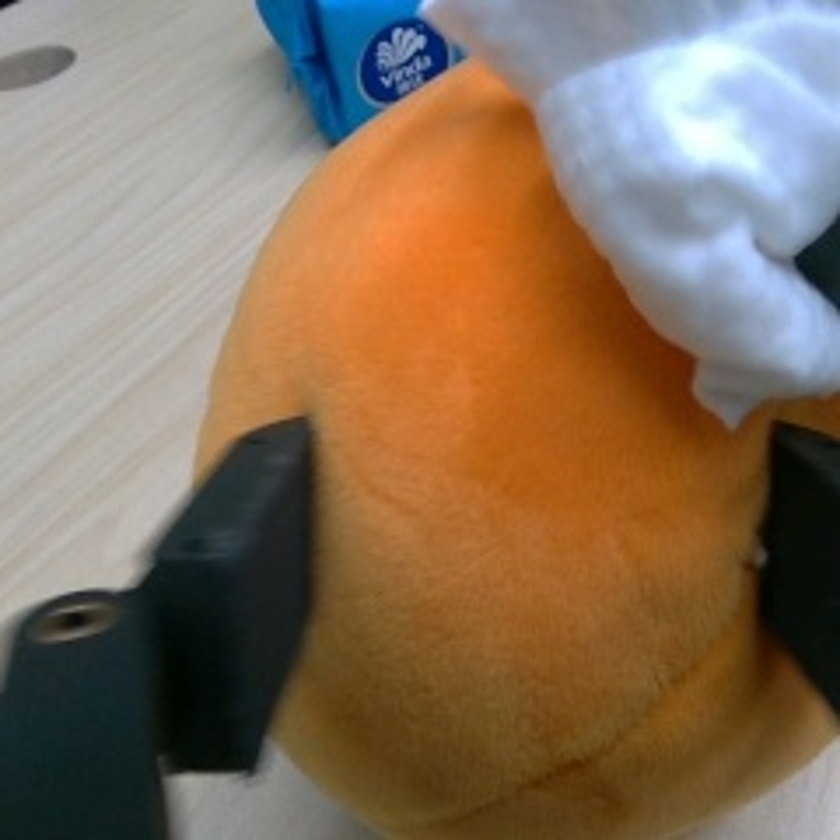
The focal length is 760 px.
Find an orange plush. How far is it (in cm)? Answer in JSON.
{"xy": [551, 691], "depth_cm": 7.7}
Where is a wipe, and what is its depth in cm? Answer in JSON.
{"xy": [715, 103], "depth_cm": 6.7}
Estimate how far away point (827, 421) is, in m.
0.088
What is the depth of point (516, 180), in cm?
8.2
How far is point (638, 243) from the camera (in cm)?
7.1
